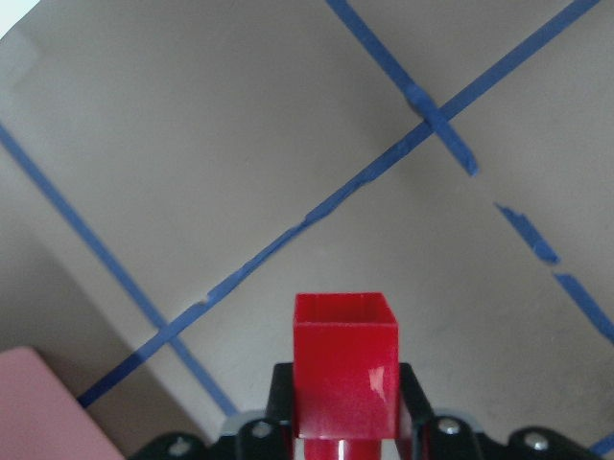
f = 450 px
How far off is the point at (533,415) from whoever took this picture in mm?
Answer:
Roughly 295 mm
Distance of the point at (508,242) from the lens in mm?
Answer:
Roughly 287 mm
depth from camera for the point at (533,288)
(Unit: mm)
Answer:
Roughly 288 mm
